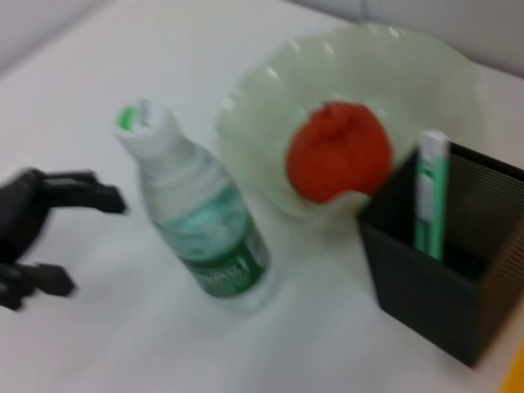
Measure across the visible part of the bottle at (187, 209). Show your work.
Actual span ~ 5.6 cm
Endpoints: (157, 229), (233, 181)
Span in pixels = sqrt((233 - 157)**2 + (229 - 181)**2) = 90 px
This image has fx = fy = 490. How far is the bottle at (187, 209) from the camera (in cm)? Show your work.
Distance = focal length * actual span / span in pixels = 490 * 5.6 / 90 = 30.5 cm
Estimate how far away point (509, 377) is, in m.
0.24
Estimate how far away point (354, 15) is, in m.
0.59
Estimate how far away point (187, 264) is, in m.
0.33
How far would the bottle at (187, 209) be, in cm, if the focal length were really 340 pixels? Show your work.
Distance = focal length * actual span / span in pixels = 340 * 5.6 / 90 = 21.2 cm
